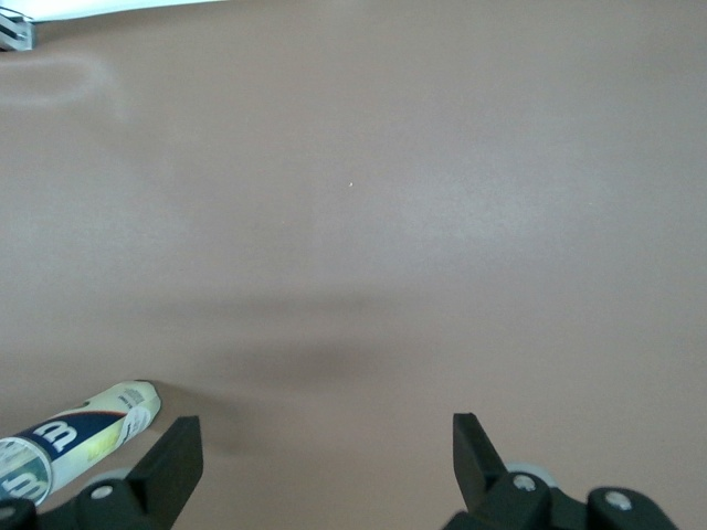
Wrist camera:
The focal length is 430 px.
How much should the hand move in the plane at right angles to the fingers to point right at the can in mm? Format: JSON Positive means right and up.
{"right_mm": -283, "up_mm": -151}
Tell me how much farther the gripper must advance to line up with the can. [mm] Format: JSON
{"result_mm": 246}
